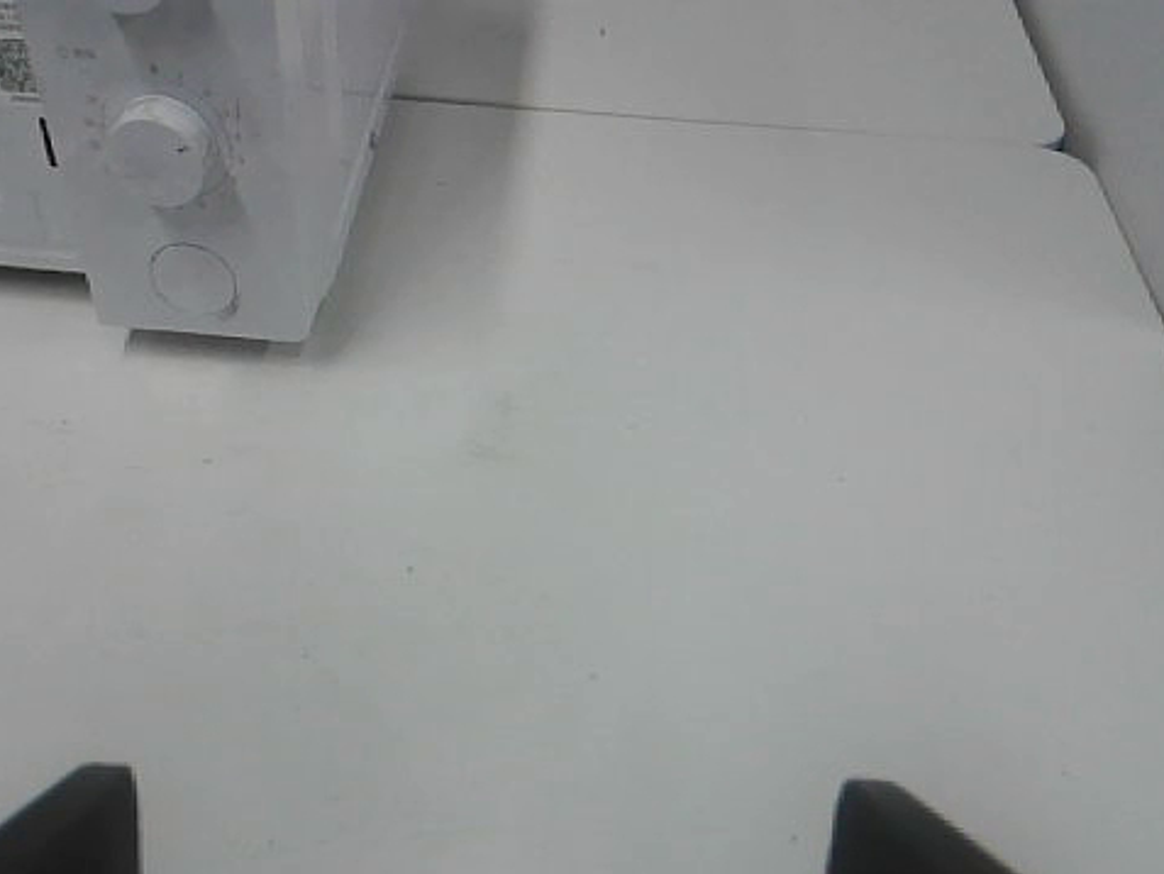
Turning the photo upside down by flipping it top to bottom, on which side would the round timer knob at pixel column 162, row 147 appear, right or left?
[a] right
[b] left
b

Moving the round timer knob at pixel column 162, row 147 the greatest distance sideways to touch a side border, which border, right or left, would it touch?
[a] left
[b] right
b

